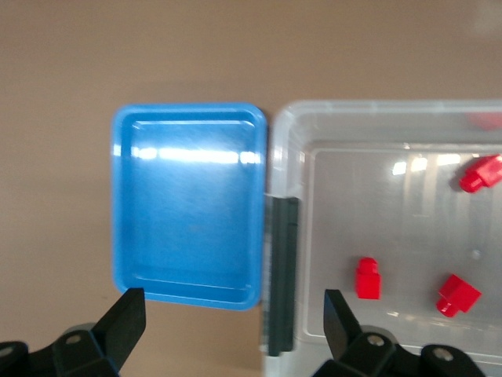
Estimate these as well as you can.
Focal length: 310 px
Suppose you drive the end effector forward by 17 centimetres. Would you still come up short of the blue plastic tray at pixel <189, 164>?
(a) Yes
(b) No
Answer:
(a) Yes
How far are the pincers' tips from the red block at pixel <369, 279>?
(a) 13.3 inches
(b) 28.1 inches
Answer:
(a) 13.3 inches
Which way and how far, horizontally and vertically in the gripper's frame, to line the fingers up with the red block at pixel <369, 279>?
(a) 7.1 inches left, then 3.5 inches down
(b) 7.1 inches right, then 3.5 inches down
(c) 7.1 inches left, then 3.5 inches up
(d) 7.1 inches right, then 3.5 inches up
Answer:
(b) 7.1 inches right, then 3.5 inches down
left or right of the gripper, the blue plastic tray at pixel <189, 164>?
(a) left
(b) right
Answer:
(a) left
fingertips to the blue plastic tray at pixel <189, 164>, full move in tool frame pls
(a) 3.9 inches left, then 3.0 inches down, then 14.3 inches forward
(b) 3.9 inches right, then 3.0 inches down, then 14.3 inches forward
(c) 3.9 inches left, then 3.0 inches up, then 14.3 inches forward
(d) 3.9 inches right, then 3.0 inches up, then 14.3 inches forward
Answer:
(c) 3.9 inches left, then 3.0 inches up, then 14.3 inches forward
